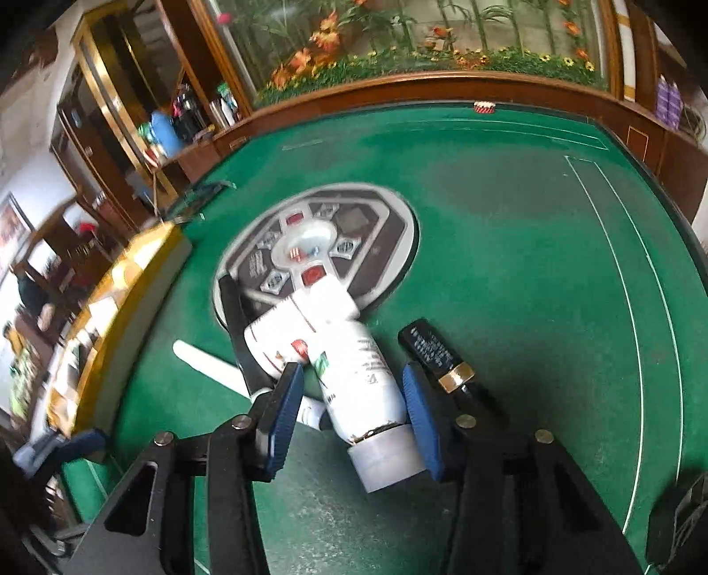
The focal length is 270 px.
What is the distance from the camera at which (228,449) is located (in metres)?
0.061

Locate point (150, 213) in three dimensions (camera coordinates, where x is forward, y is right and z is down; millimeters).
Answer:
(2694, -2647, -1097)

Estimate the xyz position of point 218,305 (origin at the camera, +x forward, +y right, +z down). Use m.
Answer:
(0.215, -0.117, 0.007)

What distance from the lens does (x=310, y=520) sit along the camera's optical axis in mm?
100

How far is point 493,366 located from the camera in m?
0.126

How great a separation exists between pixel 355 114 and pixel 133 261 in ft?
1.585

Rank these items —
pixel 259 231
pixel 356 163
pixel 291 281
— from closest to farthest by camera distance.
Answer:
pixel 291 281, pixel 259 231, pixel 356 163

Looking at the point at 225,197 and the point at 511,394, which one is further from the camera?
the point at 225,197

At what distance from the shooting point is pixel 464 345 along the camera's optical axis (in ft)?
0.453

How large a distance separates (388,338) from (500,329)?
6.5 cm

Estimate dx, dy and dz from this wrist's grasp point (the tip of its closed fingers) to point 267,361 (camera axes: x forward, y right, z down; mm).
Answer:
(3, -45, -3)

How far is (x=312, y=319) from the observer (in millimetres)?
136

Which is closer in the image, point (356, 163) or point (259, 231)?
point (259, 231)

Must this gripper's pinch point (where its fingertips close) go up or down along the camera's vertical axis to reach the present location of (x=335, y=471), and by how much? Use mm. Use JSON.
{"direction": "down", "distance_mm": 50}

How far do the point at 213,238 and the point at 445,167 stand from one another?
0.278 meters

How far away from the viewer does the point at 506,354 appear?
0.127 metres

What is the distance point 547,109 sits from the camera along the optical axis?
1.008ft

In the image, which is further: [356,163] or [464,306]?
[356,163]

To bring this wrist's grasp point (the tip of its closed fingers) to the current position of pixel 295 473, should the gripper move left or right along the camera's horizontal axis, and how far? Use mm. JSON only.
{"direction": "left", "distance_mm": 31}

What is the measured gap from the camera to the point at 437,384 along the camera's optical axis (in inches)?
4.47

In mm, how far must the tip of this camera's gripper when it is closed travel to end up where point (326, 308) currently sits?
36

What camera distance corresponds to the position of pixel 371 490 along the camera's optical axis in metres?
0.087

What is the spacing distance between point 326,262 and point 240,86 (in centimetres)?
145.8

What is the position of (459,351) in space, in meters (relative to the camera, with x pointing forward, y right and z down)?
(0.137, 0.057, 0.029)

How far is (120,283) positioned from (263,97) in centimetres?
131.6

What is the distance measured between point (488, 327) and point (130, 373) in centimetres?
31.3

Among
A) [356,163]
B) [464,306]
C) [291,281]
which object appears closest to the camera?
[464,306]
